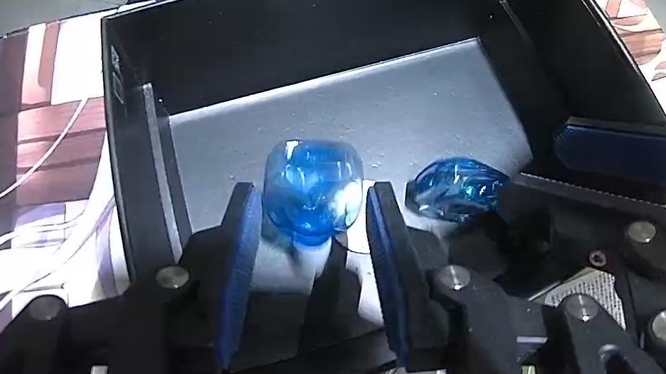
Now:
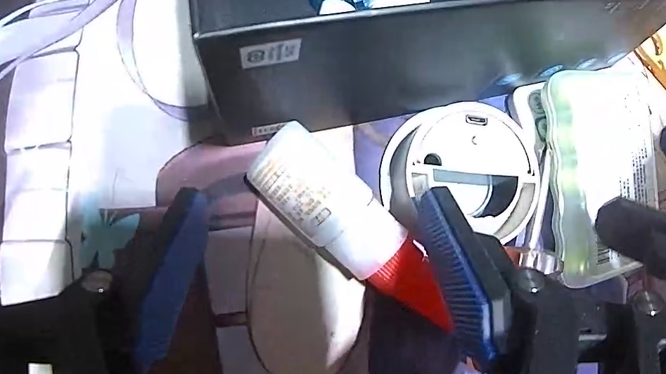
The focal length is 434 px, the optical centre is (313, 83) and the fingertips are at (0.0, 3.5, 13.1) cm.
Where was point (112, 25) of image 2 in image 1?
[93, 263]
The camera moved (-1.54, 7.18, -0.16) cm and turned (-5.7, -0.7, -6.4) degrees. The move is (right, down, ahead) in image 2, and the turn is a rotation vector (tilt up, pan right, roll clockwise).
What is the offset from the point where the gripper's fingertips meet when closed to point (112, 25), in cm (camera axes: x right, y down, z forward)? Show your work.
Match in image 1: (93, 263)
Lens distortion: too large to triangulate
Estimated depth ≈ 16.0 cm
Right of the camera ≈ -8.1 cm
Down from the camera ≈ -2.3 cm
Offset = (right, down, depth) - fingertips = (-8.1, -2.3, 16.0) - (0.0, 3.5, 13.1) = (-8.1, -5.8, 2.9) cm
Between the fingers? no
